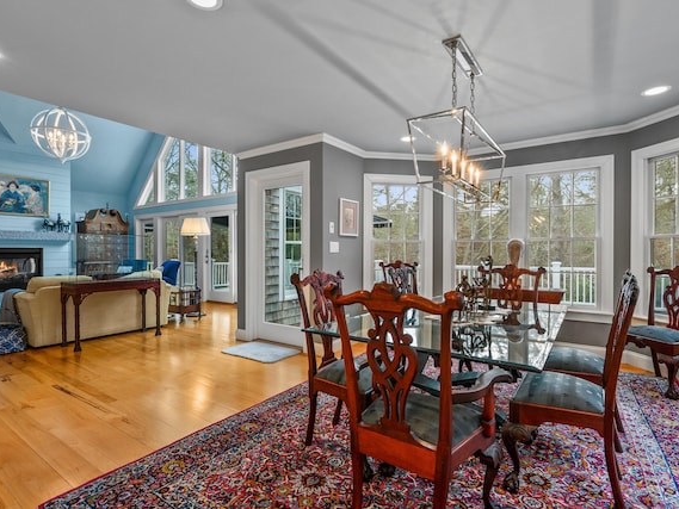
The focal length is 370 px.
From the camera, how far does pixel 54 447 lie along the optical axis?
2197 millimetres

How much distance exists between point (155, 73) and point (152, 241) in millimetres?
7795

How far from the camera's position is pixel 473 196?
2763 millimetres

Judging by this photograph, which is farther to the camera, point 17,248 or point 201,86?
point 17,248

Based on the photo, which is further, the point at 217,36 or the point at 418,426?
the point at 217,36

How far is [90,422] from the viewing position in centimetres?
250

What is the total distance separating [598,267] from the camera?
382 centimetres

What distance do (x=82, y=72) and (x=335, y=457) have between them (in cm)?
308

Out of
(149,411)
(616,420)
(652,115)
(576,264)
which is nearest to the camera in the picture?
(616,420)

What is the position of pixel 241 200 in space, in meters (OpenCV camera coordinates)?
(-1.26, -0.70, 4.81)

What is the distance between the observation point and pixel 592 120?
347 cm

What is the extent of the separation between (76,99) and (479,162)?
13.7ft

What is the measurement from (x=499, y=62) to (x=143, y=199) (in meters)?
9.93

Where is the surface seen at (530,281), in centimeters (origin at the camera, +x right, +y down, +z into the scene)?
(233, 33, 436)

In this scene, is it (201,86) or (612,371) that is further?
(201,86)

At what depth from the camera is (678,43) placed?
7.08 feet

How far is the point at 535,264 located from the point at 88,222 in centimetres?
956

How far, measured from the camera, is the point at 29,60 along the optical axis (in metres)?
2.52

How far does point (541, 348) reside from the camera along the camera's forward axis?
181 cm

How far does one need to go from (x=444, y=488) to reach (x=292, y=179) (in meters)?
3.71

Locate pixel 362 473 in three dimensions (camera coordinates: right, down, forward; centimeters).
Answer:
(10, 92, 153)

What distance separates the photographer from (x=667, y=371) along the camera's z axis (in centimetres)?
304

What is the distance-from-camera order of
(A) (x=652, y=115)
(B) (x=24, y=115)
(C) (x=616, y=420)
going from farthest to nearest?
1. (B) (x=24, y=115)
2. (A) (x=652, y=115)
3. (C) (x=616, y=420)
